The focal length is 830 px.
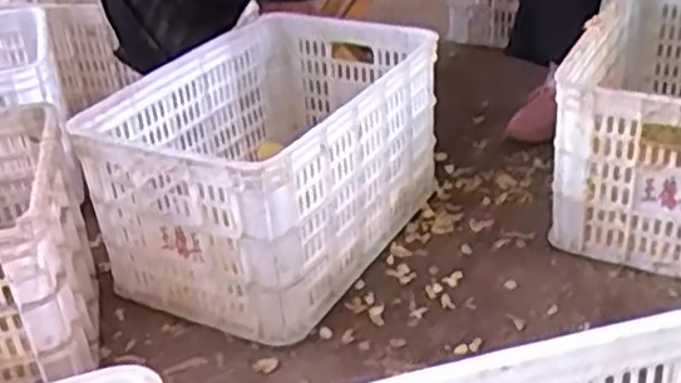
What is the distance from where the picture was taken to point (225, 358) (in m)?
1.137

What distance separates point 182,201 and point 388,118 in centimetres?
33.6

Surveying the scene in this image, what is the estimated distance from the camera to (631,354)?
0.718 metres

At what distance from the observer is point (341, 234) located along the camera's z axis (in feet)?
3.971

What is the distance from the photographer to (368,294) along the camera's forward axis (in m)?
1.232

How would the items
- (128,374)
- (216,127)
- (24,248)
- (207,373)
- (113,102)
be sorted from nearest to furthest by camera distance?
(128,374)
(24,248)
(207,373)
(113,102)
(216,127)

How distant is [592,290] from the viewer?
3.982 feet

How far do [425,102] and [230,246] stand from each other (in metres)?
0.445

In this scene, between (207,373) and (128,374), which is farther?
(207,373)

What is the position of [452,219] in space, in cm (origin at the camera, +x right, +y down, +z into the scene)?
(19.1, 4.7, 142.0)

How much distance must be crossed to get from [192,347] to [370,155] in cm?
37.3

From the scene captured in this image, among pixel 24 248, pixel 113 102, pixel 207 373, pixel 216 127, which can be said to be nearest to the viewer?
pixel 24 248

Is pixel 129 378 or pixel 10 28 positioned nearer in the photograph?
pixel 129 378

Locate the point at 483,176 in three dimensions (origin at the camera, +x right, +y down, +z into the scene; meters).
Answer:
(0.261, -0.028, 1.513)

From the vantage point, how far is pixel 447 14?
211.2 cm

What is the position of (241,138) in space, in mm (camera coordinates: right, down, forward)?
(-181, -96, 1524)

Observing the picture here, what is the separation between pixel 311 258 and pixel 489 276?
293 mm

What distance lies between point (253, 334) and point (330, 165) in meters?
0.252

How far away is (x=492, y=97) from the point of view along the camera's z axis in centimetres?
172.5

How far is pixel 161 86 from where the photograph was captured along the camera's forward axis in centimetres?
127.4

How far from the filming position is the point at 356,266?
1270 mm

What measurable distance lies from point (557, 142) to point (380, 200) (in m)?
0.282

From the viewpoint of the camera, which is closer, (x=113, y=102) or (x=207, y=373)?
(x=207, y=373)
